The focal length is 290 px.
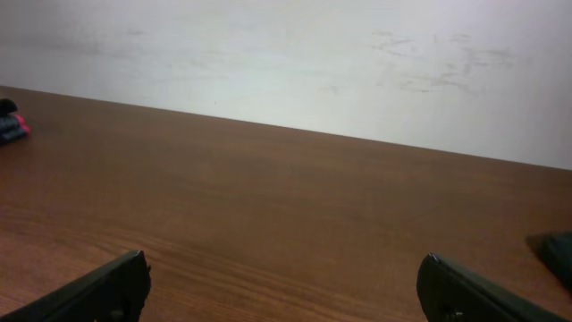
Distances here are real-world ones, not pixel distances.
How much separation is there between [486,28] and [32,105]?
0.973m

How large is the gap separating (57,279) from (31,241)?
7.8cm

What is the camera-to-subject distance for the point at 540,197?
452 millimetres

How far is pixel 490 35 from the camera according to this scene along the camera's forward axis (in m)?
0.474

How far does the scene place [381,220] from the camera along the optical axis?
386 mm

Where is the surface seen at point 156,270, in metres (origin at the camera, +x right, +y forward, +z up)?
(-0.131, 0.298, -0.114)

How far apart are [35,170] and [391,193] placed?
1.821 ft

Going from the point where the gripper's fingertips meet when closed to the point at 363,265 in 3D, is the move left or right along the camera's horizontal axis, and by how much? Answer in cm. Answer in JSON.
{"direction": "right", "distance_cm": 8.8}

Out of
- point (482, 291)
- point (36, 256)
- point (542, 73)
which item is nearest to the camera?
point (482, 291)

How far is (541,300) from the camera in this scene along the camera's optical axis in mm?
289

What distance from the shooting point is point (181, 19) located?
1.962 ft

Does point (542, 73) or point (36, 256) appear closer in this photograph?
point (36, 256)

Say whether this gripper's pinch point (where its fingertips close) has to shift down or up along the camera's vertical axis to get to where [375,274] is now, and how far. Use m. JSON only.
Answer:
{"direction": "down", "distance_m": 0.087}

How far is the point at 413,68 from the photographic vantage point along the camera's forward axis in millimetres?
527

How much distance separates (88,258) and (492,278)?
0.435 m

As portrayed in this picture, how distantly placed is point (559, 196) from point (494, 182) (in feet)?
0.294

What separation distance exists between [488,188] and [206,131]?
523 mm

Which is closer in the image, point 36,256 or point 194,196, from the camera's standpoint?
point 36,256

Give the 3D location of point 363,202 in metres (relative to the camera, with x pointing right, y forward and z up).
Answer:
(0.115, 0.418, -0.062)

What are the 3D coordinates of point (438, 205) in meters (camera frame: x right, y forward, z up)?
(0.227, 0.423, -0.067)

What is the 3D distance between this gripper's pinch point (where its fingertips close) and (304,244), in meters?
0.256

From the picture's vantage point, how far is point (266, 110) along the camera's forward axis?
641 millimetres

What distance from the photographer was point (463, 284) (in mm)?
72

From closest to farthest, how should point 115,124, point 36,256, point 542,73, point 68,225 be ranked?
1. point 36,256
2. point 68,225
3. point 542,73
4. point 115,124

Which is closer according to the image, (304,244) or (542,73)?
(304,244)

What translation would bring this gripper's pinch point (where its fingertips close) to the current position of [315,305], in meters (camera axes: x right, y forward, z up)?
(0.031, 0.178, -0.103)

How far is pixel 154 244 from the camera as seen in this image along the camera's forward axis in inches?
12.94
